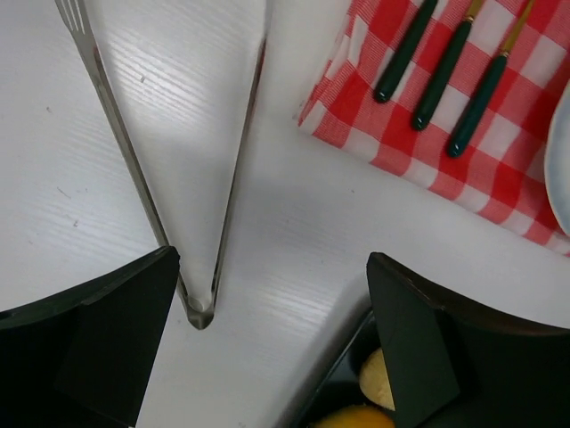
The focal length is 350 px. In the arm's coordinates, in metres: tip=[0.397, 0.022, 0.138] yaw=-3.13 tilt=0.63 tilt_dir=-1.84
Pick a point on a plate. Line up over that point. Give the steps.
Plate: at (557, 160)
Spot straight below the gripper: (245, 193)
Offset right in the image ≈ 0.231 m
Offset up in the image ≈ 0.027 m
Image right, in the arm's axes = (cos(yaw), sin(yaw)) = (cos(-3.13), sin(-3.13)) = (-1.000, -0.012)
Image up, in the arm's axes = (-sin(yaw), cos(yaw)) = (0.012, -1.000)
Move = offset right · image right + offset up · image up = 0.231 · (-1.000, -0.012) + 0.027 · (0.012, -1.000) = (-0.231, -0.030) m
New position = tip + move = (0.397, 0.022) + (-0.231, -0.030) = (0.166, -0.008) m
Distance to move = √((-0.231)² + (-0.030)²) = 0.233 m
Lined up already (within 0.02 m)? 0.233 ≥ 0.02, so no
